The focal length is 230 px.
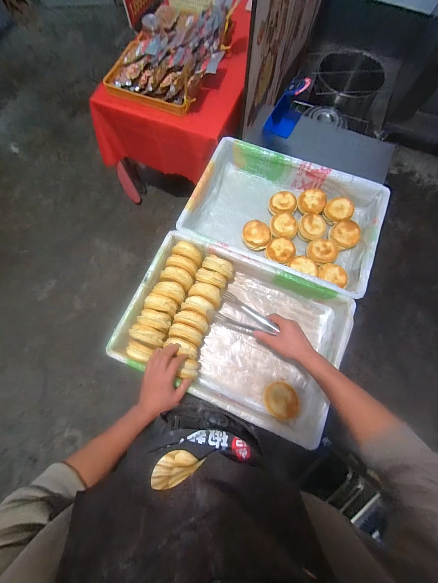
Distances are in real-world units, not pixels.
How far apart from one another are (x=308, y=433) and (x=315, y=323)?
12.36 inches

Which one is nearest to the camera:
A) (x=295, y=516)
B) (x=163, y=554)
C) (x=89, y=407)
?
(x=163, y=554)

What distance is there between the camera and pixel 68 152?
199.8 centimetres

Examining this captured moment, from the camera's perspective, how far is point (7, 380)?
1.545 metres

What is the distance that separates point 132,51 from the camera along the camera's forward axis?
1.162 metres

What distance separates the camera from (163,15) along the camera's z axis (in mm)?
1250

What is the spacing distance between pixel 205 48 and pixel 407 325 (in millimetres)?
2178

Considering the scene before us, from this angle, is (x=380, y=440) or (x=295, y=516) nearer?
(x=295, y=516)

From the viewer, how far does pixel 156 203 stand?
5.966 ft

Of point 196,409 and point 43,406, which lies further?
point 43,406

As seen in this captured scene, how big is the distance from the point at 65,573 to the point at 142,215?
1916mm

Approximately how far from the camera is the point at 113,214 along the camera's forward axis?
180.9cm

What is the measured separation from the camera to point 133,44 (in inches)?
46.13

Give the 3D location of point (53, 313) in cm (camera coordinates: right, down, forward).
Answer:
(-116.1, 15.7, 158.9)

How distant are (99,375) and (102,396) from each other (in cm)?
13.6

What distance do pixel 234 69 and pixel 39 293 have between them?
1914mm

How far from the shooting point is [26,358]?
156.3 cm

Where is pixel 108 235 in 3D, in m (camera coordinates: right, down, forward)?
(-0.864, -0.436, 1.761)

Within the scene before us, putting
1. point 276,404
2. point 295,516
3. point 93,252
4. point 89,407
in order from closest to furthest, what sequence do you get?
1. point 295,516
2. point 276,404
3. point 89,407
4. point 93,252

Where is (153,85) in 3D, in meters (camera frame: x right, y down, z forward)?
(-0.311, -0.980, 1.074)

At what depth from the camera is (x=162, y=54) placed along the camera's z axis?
111.8 centimetres

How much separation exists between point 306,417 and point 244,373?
201 millimetres

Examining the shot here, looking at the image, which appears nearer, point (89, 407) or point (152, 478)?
point (152, 478)
